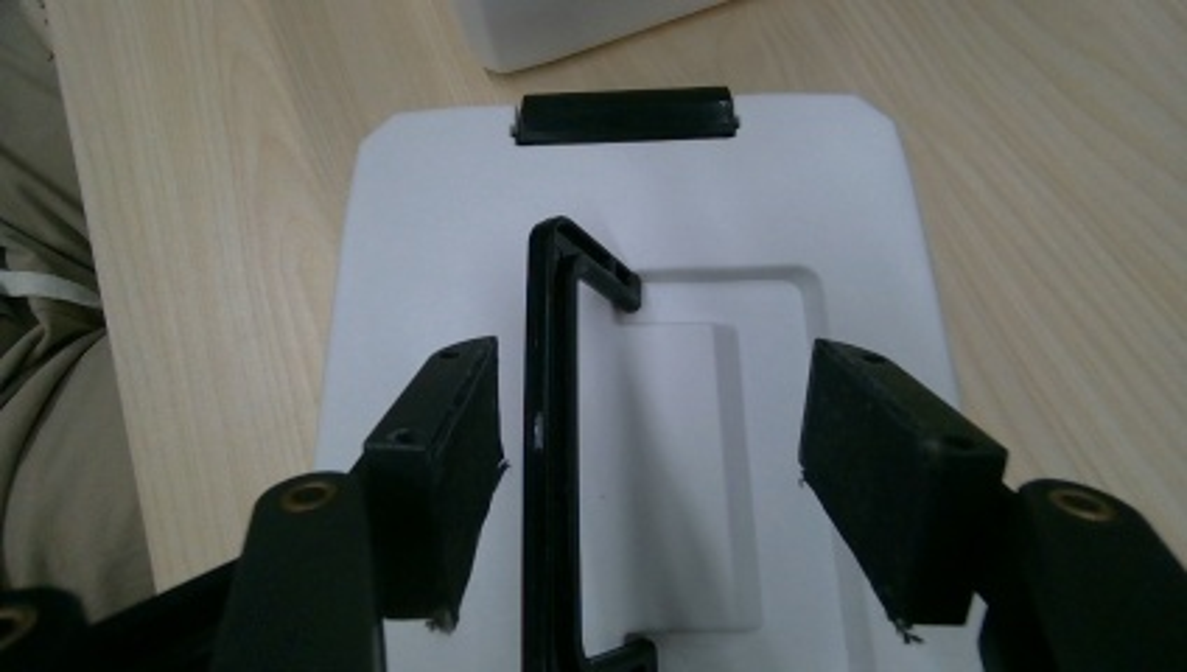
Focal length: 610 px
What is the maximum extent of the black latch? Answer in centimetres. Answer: 6.8 cm
